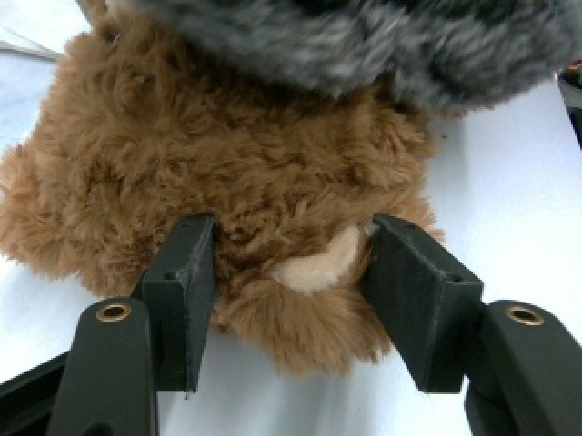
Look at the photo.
Operator: Can you estimate how far the bear near (237, 155) is from the spot at (533, 251) (centimetres)? Reply in plain English.
Robot: approx 16.0cm
Operator: For this image, determine the depth of the bear near (237, 155). [centimetres] Reply in plain English.
Robot: 9.7cm.
Operator: What's the depth to the spot at (504, 178) (centimetres)? Reply in plain English.
Robot: Somewhere near 21.9cm.
